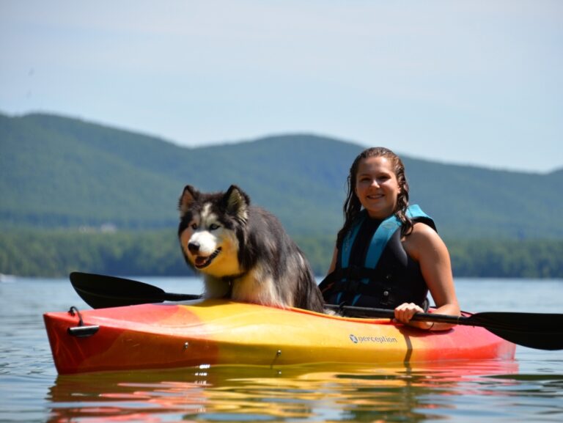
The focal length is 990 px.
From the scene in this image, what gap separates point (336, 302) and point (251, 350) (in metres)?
1.58

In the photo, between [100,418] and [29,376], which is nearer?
[100,418]

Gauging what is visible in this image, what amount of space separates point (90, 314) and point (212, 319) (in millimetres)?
952

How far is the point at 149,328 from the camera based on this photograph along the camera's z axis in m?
7.43

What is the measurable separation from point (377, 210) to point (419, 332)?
1.15 m

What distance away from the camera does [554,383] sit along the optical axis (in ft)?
26.1

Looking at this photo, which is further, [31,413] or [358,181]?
[358,181]

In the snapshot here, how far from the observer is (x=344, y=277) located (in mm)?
9109

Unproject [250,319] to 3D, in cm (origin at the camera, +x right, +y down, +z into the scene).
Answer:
(-25, 85, 779)

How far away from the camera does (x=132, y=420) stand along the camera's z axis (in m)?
5.77

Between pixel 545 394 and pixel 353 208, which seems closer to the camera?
pixel 545 394

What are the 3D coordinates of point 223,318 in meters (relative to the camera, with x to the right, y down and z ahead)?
(-0.46, 0.84, 7.73)

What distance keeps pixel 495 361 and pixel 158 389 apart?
12.5 ft

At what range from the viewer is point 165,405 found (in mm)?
6262

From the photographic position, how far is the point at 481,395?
693cm

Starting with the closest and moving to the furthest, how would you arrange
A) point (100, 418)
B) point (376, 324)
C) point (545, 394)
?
point (100, 418), point (545, 394), point (376, 324)

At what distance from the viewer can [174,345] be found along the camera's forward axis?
7.50 m

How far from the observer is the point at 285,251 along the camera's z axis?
8.07m

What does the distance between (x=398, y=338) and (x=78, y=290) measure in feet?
10.9

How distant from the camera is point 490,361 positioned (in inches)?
366

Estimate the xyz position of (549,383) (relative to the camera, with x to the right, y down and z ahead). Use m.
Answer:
(2.13, 1.37, 7.89)

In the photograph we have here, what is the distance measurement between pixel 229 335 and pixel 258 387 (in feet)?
2.40

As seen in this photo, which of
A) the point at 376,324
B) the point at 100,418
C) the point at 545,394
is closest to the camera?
the point at 100,418
